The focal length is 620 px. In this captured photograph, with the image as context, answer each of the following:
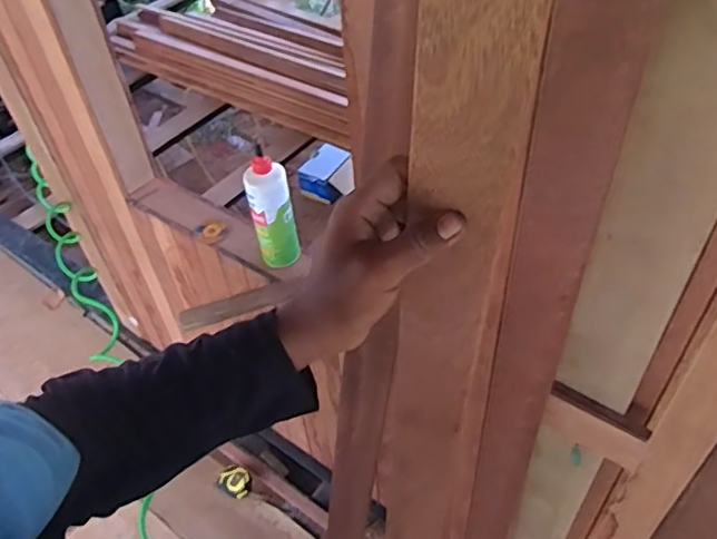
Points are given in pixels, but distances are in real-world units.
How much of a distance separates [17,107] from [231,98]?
1.52 m

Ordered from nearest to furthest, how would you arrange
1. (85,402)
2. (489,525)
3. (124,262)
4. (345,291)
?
(345,291), (85,402), (489,525), (124,262)

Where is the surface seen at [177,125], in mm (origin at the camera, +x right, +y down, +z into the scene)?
(-781, -622, 2688)

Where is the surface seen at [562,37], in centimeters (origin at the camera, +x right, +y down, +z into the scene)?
(13.7, -15.5, 41.6)

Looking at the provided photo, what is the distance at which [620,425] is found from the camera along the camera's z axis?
0.66m

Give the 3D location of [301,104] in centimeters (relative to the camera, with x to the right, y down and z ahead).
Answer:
(-24.5, -70.5, 265.7)

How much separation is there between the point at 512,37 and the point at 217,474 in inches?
59.94

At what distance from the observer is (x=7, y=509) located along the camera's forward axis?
308 mm

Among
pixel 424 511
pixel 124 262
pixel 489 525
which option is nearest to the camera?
pixel 424 511

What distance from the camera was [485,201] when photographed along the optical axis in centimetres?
36.9

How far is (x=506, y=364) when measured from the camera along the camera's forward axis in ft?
2.25

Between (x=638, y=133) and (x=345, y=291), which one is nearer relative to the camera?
(x=345, y=291)

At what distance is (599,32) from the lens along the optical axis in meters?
0.40

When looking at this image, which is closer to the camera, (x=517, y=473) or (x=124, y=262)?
(x=517, y=473)

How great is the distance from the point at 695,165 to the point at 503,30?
0.781ft

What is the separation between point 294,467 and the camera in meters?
1.68

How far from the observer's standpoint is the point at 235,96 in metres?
2.73

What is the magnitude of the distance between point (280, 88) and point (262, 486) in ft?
5.65

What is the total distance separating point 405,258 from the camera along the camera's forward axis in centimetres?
38.5

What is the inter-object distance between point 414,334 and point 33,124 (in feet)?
3.66

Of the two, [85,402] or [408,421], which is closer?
[85,402]

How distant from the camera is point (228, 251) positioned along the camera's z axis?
1.14 meters

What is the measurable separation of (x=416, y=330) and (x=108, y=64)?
906 mm
